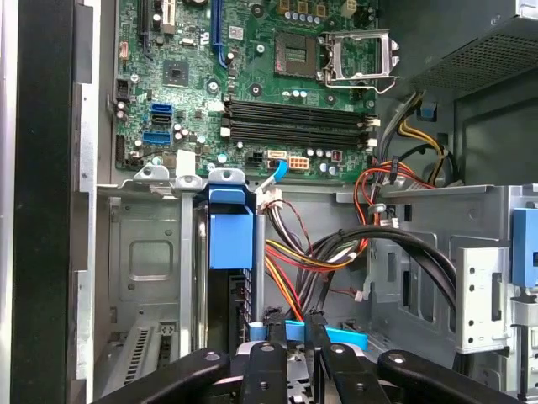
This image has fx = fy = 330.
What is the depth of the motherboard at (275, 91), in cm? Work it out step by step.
Actual size: about 24.3 cm
Edge pixels: (115, 91), (373, 91)
Apparent size = 373 - 115 = 258 px
Distance from the camera = focal length * actual size / apparent size = 330 * 24.3 / 258 = 31.1 cm
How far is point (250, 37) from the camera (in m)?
0.31
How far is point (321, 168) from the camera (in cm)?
31.6
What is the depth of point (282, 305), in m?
0.32
